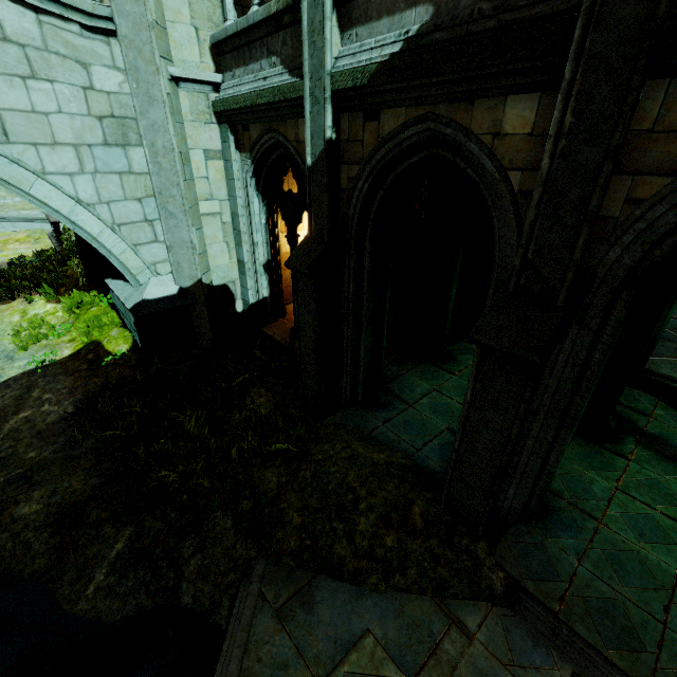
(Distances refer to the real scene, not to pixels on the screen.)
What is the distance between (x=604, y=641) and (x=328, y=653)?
9.27 ft

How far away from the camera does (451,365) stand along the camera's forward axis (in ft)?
26.0

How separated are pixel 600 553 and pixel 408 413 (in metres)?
3.23

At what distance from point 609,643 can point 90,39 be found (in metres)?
10.3

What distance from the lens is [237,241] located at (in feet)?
24.9

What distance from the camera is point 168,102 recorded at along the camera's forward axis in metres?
5.73

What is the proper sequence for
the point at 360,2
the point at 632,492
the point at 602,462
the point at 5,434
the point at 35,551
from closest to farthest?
the point at 360,2, the point at 35,551, the point at 632,492, the point at 602,462, the point at 5,434

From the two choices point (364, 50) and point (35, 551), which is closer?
point (364, 50)

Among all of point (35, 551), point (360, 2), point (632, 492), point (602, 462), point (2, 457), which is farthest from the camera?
point (2, 457)

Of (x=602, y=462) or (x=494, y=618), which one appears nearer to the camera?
(x=494, y=618)

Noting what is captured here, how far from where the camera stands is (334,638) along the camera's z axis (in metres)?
3.61

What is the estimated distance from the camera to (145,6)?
16.4ft

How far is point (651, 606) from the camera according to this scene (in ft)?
12.3

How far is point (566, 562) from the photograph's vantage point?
410cm

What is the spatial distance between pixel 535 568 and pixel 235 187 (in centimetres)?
788

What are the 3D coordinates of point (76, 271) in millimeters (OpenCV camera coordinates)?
(-7511, -1927, 9711)

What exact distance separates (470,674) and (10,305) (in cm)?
1332

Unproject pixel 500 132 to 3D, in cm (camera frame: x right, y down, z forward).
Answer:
(151, -192, 315)

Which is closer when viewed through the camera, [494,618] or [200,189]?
[494,618]

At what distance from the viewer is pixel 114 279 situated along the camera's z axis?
7.90m

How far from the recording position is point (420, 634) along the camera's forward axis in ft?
12.0

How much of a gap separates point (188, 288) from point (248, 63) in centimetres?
415

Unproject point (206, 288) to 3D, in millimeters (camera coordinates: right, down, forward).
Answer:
(-2898, -1106, 7449)
